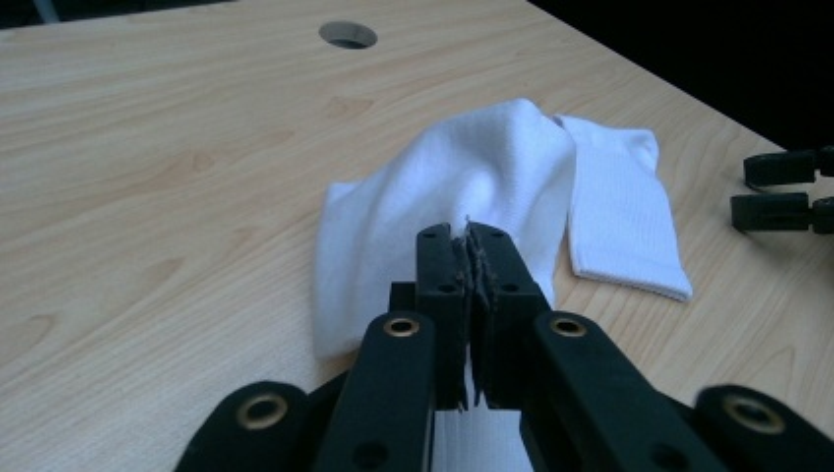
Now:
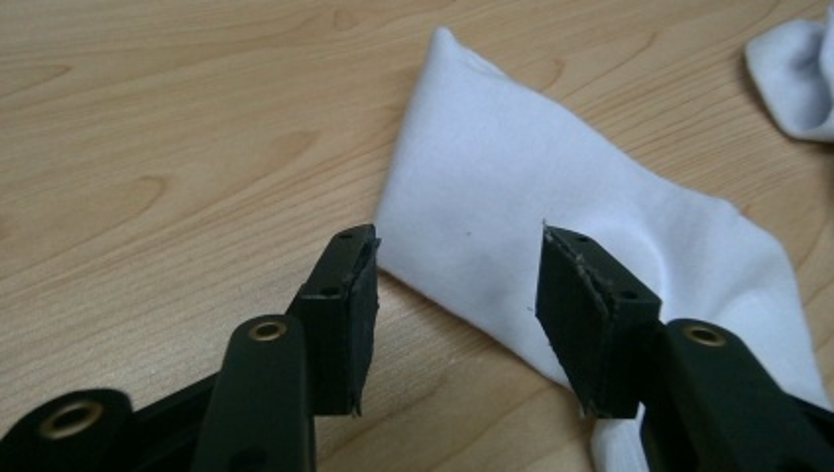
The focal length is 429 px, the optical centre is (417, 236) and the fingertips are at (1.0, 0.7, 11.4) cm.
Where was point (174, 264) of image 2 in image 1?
[64, 382]
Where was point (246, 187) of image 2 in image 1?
[124, 311]
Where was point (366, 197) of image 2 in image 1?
[224, 302]
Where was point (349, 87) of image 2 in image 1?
[206, 218]
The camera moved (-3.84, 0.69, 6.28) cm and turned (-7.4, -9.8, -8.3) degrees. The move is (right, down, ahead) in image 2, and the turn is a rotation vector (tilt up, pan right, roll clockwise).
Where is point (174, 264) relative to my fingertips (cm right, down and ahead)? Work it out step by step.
In image 1: (64, 382)
Lens distortion: small
Corrected for the turn = (64, 382) rotated by (7.4, 9.8, 8.3) degrees = (169, 270)
Shift in y = 270 - 264 = 6 px, too small to triangulate
Depth ≈ 12.1 cm
Right of the camera = (x - centre x) × depth / focal length = (174 - 417) × 12.1 / 429 = -6.9 cm
Down from the camera = (y - centre y) × depth / focal length = (264 - 236) × 12.1 / 429 = 0.8 cm
Offset = (right, down, depth) - fingertips = (-6.9, 0.8, 12.1) - (1.0, 0.7, 11.4) = (-7.9, 0.1, 0.7) cm
Would the fingertips close on that exact spot? no
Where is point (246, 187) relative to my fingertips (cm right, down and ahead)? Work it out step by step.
In image 1: (124, 311)
Lens distortion: small
Corrected for the turn = (124, 311) rotated by (7.4, 9.8, 8.3) degrees = (220, 217)
Shift in y = 217 - 187 = 30 px
Pixels from centre = 217 - 236 = -19 px
Depth = (focal length × move down - pixels from centre × move ahead) / shift = (429 × 0.69 - (-19) × 6.28) / 30 = (296.01 - (-119.32)) / 30 = 415.33 / 30 = 13.8 cm
Right of the camera = (x - centre x) × depth / focal length = (246 - 417) × 13.8 / 429 = -5.5 cm
Down from the camera = (y - centre y) × depth / focal length = (187 - 236) × 13.8 / 429 = -1.6 cm
Offset = (right, down, depth) - fingertips = (-5.5, -1.6, 13.8) - (1.0, 0.7, 11.4) = (-6.5, -2.3, 2.4) cm
Would the fingertips close on that exact spot? no
